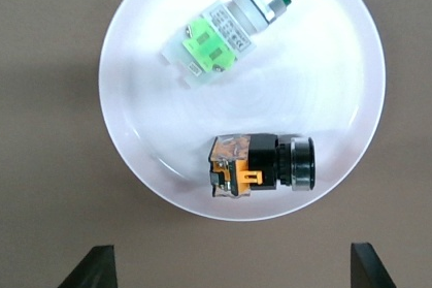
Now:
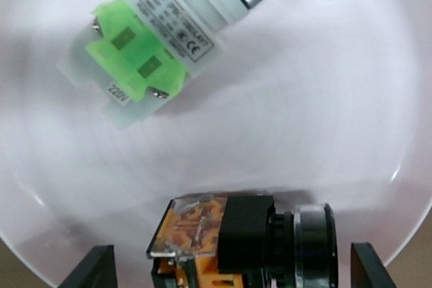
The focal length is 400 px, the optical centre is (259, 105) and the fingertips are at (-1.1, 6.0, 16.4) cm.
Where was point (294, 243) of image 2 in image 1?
[291, 156]
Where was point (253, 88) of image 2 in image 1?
[267, 70]
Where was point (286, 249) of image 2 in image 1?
[286, 159]
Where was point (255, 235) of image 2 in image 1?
[269, 150]
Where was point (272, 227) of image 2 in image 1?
[278, 148]
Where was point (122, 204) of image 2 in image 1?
[185, 140]
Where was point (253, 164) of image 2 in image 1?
[265, 117]
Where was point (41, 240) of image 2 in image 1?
[138, 157]
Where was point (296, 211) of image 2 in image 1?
[292, 140]
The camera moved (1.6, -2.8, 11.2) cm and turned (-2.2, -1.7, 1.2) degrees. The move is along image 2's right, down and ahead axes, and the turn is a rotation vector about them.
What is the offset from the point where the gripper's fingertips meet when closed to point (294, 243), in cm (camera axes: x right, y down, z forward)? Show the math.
Same point in image 1: (291, 156)
Lens distortion: small
Corrected for the turn = (291, 156) rotated by (2.2, 1.7, -1.2) degrees = (304, 140)
Shift in y = 140 - 243 = -103 px
Pixels from centre = 140 - 105 = 35 px
Depth = (focal length * move down - pixels from centre * move ahead) / shift = (400 * (-2.8) - 35 * 11.2) / (-103) = (-1120 - 392) / (-103) = -1512 / (-103) = 14.7 cm
Right of the camera = (x - centre x) * depth / focal length = (294 - 259) * 14.7 / 400 = 1.3 cm
Down from the camera = (y - centre y) * depth / focal length = (243 - 105) * 14.7 / 400 = 5.1 cm
Offset = (right, down, depth) - fingertips = (1.3, 5.1, 14.7) - (-1.1, 6.0, 16.4) = (2.4, -0.9, -1.7) cm
Between the fingers? maybe
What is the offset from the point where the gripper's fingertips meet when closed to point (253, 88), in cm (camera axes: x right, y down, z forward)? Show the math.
Same point in image 1: (267, 70)
Lens distortion: small
Corrected for the turn = (267, 70) rotated by (2.2, 1.7, -1.2) degrees = (278, 54)
Shift in y = 54 - 88 = -34 px
Pixels from centre = 54 - 105 = -51 px
Depth = (focal length * move down - pixels from centre * move ahead) / shift = (400 * (-2.8) - (-51) * 11.2) / (-34) = (-1120 - (-571.2)) / (-34) = -548.8 / (-34) = 16.1 cm
Right of the camera = (x - centre x) * depth / focal length = (253 - 259) * 16.1 / 400 = -0.2 cm
Down from the camera = (y - centre y) * depth / focal length = (88 - 105) * 16.1 / 400 = -0.7 cm
Offset = (right, down, depth) - fingertips = (-0.2, -0.7, 16.1) - (-1.1, 6.0, 16.4) = (0.9, -6.7, -0.3) cm
Between the fingers? no
